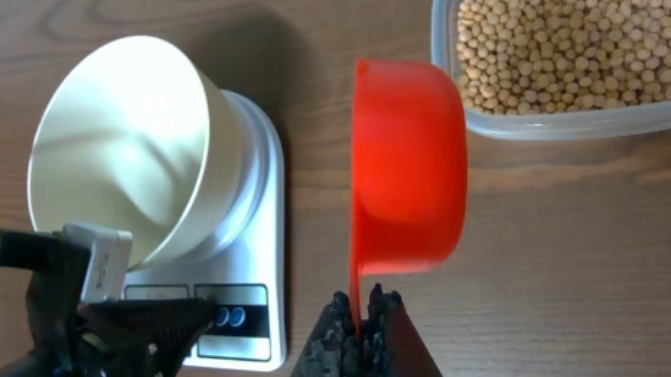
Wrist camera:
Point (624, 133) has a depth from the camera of 8.9 in.
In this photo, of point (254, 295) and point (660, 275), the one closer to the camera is point (660, 275).
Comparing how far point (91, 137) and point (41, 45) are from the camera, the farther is point (41, 45).
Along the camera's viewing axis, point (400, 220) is 3.7 in out.
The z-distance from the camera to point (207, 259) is 14.5 in.
